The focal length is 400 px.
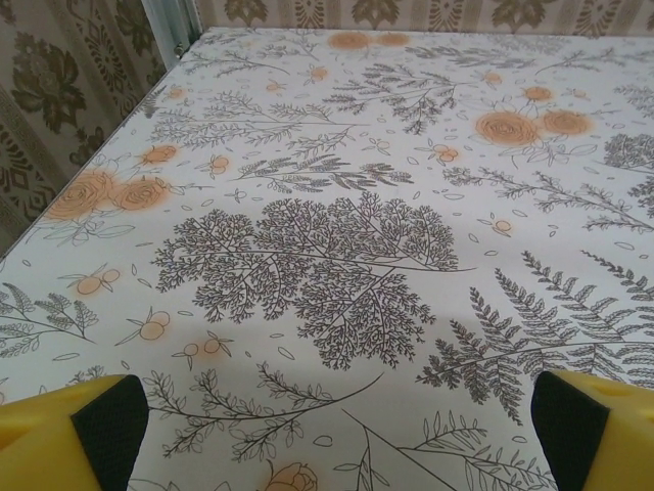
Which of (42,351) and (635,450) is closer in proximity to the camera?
(635,450)

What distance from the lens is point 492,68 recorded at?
324mm

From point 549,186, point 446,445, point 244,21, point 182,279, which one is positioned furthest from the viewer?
point 244,21

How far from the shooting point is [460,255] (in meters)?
0.20

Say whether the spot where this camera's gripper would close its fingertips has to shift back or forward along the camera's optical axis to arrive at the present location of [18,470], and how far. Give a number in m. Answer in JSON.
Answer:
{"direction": "back", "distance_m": 0.035}

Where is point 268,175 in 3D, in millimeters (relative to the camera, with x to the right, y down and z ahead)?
(-39, -44, 250)

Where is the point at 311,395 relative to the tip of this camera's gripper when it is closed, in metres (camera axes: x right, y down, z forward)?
(-0.010, 0.025, 0.066)

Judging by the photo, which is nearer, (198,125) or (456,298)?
(456,298)

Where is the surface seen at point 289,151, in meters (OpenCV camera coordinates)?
(-0.027, -0.062, 0.264)

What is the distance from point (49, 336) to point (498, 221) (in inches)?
9.05

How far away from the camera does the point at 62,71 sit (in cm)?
31.8

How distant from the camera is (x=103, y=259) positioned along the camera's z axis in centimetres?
21.2

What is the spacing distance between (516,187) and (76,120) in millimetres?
350

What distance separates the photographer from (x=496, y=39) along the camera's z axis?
0.36 m

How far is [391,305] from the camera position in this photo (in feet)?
0.60

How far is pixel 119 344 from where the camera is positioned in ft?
0.59

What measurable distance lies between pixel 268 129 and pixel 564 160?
195 mm

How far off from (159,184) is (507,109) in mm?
244

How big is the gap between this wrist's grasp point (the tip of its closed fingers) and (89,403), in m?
0.05

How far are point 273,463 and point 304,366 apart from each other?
3.8 cm

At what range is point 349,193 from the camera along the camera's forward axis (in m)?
0.23

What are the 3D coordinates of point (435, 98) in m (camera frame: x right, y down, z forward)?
(0.079, -0.111, 0.298)

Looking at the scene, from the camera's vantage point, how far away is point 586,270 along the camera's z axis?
19.1 centimetres

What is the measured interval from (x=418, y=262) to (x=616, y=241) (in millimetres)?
103

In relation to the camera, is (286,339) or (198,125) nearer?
(286,339)

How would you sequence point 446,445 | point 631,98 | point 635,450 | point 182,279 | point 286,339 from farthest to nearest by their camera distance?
point 631,98, point 182,279, point 286,339, point 446,445, point 635,450

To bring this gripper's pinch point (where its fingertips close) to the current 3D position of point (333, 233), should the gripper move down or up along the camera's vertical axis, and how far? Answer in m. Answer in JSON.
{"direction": "up", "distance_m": 0.041}
